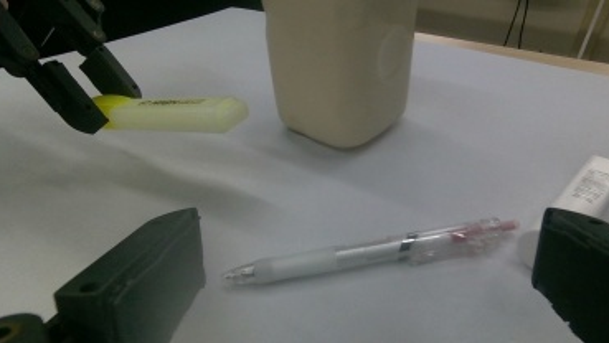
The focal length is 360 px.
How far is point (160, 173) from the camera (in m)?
0.242
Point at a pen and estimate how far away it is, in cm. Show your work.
Location: (416, 248)
Opposite edges: (227, 281), (507, 231)
Size in the image = √((507 − 227)² + (281 − 231)²) = 284 px
Real size ≈ 14.3 cm
Distance = focal length × real size ÷ size in the image = 360 × 14.3 ÷ 284 = 18.1 cm
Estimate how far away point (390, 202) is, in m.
0.212
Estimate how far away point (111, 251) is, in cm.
6.9
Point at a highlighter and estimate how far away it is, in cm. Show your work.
Location: (187, 114)
Opposite edges: (170, 99), (170, 131)
Size in the image = 131 − 99 = 32 px
Real size ≈ 1.8 cm
Distance = focal length × real size ÷ size in the image = 360 × 1.8 ÷ 32 = 20.2 cm
